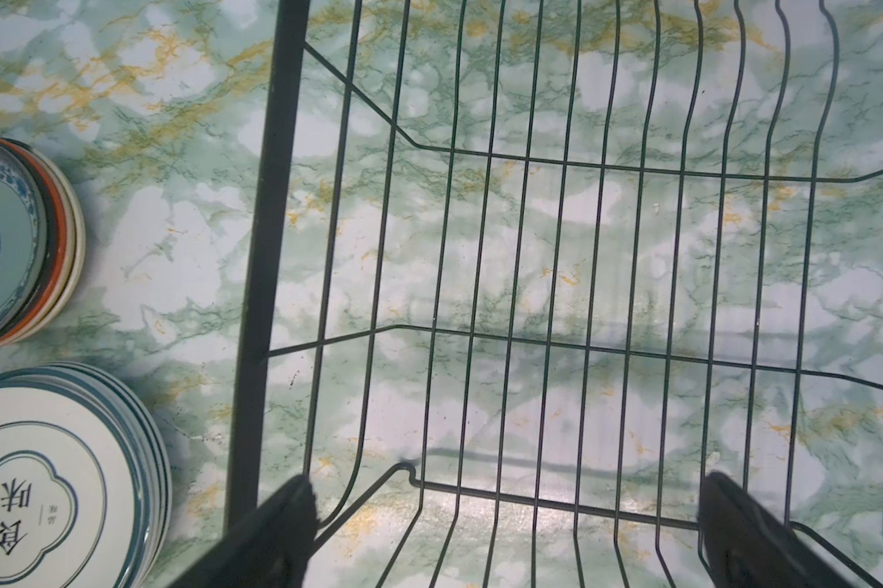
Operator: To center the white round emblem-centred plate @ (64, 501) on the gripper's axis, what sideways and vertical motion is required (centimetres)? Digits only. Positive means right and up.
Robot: [-32.0, -18.2]
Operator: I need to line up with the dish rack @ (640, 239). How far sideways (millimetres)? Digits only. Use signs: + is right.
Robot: 100
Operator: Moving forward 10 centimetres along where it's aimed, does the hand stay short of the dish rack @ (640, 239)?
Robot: Yes.
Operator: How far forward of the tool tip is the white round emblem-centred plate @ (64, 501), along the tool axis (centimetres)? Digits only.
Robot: 12.5
